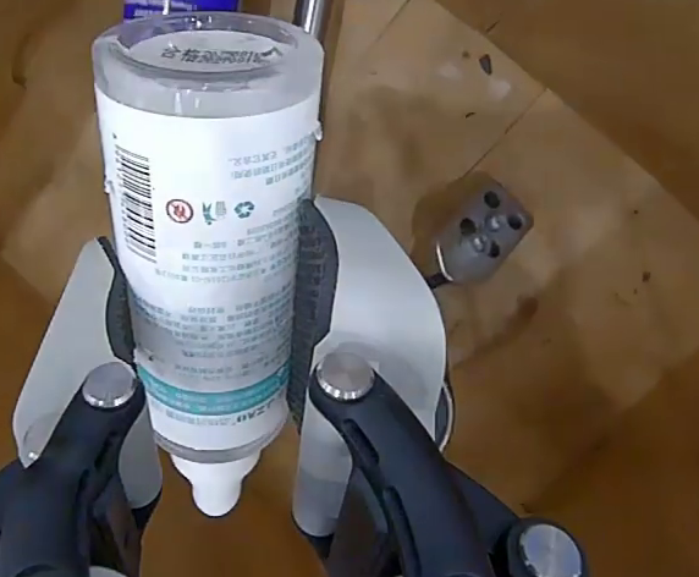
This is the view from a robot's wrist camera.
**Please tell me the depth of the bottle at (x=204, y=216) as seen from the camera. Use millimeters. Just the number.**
94

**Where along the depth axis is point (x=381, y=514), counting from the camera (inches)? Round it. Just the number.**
3

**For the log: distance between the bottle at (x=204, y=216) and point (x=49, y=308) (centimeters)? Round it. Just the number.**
22

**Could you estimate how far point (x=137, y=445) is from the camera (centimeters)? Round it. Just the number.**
9

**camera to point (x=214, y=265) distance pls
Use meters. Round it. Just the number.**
0.10

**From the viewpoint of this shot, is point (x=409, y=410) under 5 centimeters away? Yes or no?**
No.

